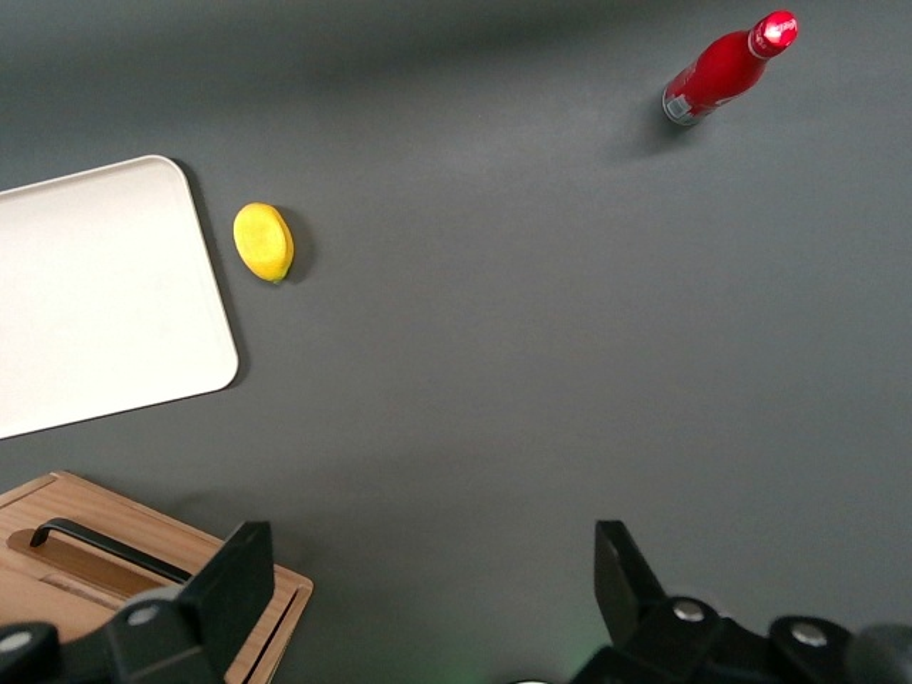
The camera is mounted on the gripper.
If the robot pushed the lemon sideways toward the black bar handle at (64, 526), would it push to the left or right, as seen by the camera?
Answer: left
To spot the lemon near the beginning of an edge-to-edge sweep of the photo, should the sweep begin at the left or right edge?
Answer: left
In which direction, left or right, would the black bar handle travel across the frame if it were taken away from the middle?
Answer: left
